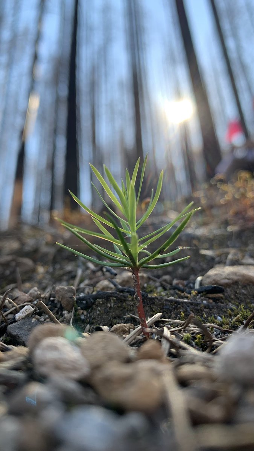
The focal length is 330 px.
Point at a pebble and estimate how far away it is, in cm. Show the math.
Position in the image: (130, 385)
Edge pixels: (91, 379), (163, 389)
Size in pixels = sqrt((163 - 91)^2 + (389 - 379)^2) = 73 px
Actual size ≈ 1.5 cm
Distance = focal length * actual size / size in pixels = 330 * 1.5 / 73 = 6.8 cm
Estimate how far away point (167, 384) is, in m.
0.071
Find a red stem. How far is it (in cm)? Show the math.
Position in the image: (139, 300)
Edge pixels: (133, 268), (146, 336)
Size in pixels = sqrt((146 - 133)^2 + (336 - 268)^2) = 69 px
Actual size ≈ 2.4 cm
Distance = focal length * actual size / size in pixels = 330 * 2.4 / 69 = 11.5 cm
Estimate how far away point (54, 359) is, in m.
0.076
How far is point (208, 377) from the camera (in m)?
0.075
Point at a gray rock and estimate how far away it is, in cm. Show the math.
Position in the image: (60, 359)
Edge pixels: (34, 350), (89, 370)
Size in pixels = sqrt((89 - 34)^2 + (370 - 350)^2) = 59 px
Actual size ≈ 1.4 cm
Distance = focal length * actual size / size in pixels = 330 * 1.4 / 59 = 7.8 cm
